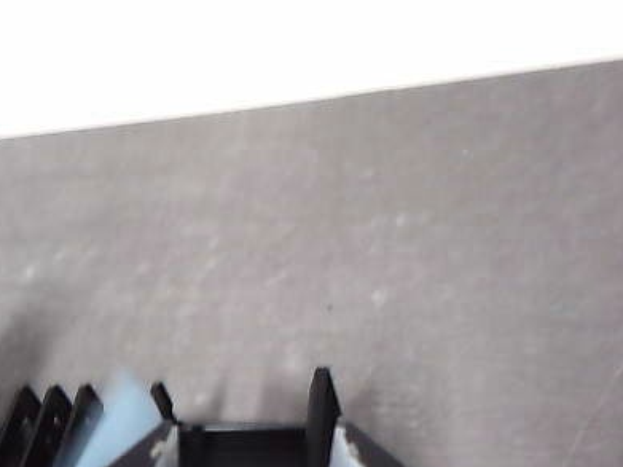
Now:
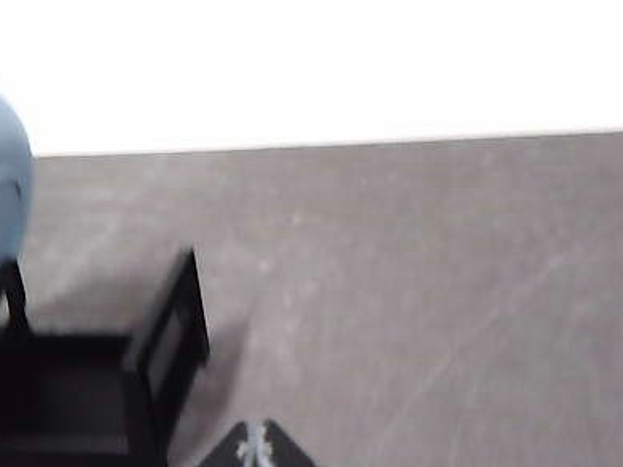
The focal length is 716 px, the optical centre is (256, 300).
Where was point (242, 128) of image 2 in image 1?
[323, 81]
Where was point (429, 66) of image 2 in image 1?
out of view
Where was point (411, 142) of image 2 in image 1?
[511, 82]
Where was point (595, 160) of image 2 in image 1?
out of view
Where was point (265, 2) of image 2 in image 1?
out of view
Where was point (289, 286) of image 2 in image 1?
[408, 329]
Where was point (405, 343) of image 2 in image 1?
[537, 413]
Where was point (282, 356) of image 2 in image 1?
[417, 432]
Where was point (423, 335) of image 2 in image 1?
[553, 400]
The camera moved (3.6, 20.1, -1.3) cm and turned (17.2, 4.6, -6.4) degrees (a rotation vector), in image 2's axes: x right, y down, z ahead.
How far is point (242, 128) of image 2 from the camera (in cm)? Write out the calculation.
Same point in image 1: (323, 81)
Lens distortion: small
Without the rotation = (323, 81) rotated by (-17.2, -4.6, 6.4) degrees = (275, 308)
Shift in y = 308 - 128 = 180 px
Pixels from centre = 308 - 300 = 8 px
Depth = (focal length × move down - pixels from centre × move ahead) / shift = (716 × 20.1 - 8 × (-1.3)) / 180 = (14391.6 - (-10.4)) / 180 = 14402 / 180 = 80.0 cm
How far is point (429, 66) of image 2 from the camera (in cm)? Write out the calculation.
Same point in image 1: out of view, so can't triangulate
Depth by eye ≈ 74.5 cm
